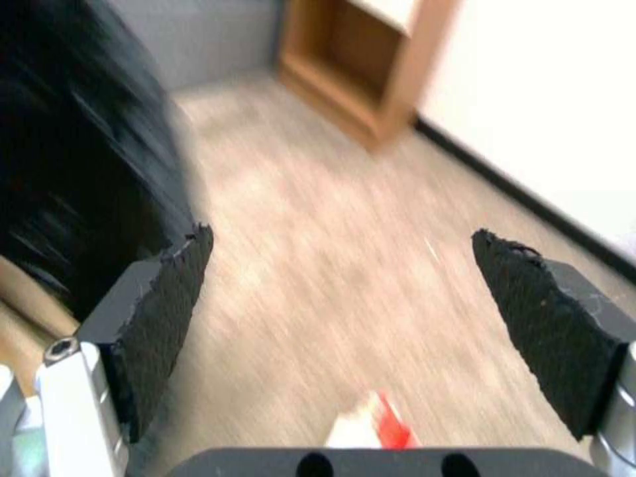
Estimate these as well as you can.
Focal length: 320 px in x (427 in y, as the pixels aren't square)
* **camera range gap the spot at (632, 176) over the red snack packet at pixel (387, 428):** 475 mm
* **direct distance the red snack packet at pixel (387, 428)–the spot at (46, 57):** 426 mm
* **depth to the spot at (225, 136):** 802 mm
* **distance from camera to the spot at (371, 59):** 1194 mm
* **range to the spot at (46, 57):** 159 mm
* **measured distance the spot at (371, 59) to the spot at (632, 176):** 825 mm
